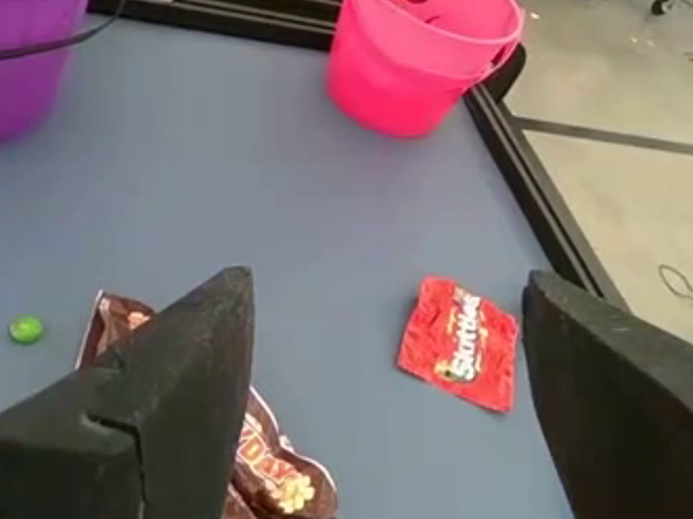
is the gripper right of the dark brown candy near (x=285, y=482)
Format: JSON
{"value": true}

What forward distance along the gripper's pointing direction separates the fingertips from the red candy wrapper near (x=457, y=350), in centimetres? Format: JSON
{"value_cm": 25.8}

Does the red candy wrapper near (x=457, y=350) lie on the left-hand or right-hand side of the gripper? Format: JSON
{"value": "right"}

From what the wrist cam shows, up or down to be dead-on the red candy wrapper near (x=457, y=350)? Format: JSON
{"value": "down"}

In the end effector frame, what up/down move lines me up with the dark brown candy near (x=285, y=482), in centimetres? Format: JSON Positive means up.
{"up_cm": -18.4}

